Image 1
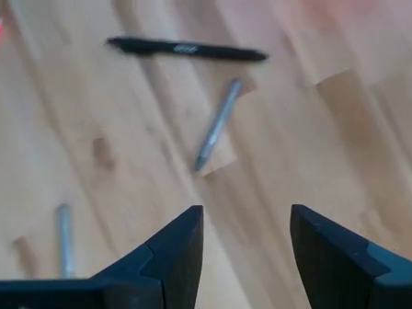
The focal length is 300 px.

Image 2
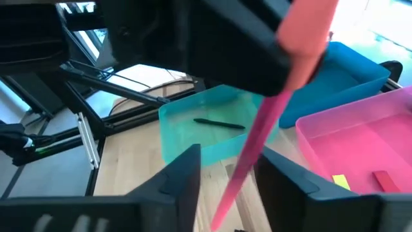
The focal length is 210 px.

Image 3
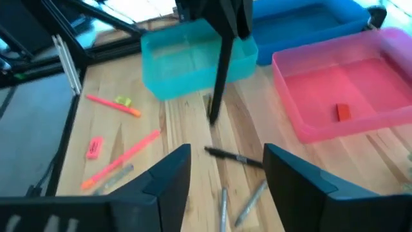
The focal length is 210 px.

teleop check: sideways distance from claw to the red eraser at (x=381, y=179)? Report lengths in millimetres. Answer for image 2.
Measured sideways from the fingers, the position of the red eraser at (x=381, y=179) is 281 millimetres right.
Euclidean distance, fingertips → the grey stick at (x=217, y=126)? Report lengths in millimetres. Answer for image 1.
Straight-line range from the fingertips to the grey stick at (x=217, y=126): 162 millimetres.
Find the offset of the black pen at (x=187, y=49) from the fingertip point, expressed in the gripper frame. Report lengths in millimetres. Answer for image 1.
In the end effector's own frame, reaching the black pen at (x=187, y=49) takes a move of 43 millimetres left, 60 millimetres up and 188 millimetres forward.
